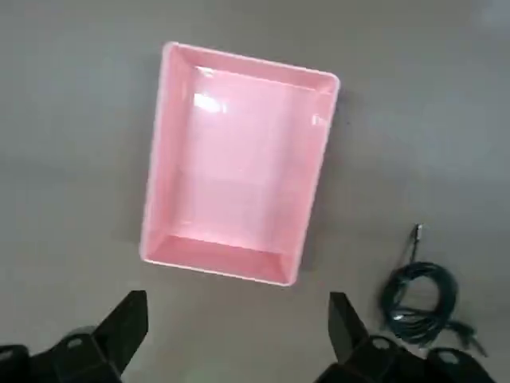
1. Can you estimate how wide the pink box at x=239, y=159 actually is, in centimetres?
Around 24.9 cm, I'd say.
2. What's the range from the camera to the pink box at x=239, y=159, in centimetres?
Maybe 53.1 cm.
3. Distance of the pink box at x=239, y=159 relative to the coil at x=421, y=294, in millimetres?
I'd say 429 mm.
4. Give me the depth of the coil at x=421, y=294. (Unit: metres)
Maybe 0.585 m.
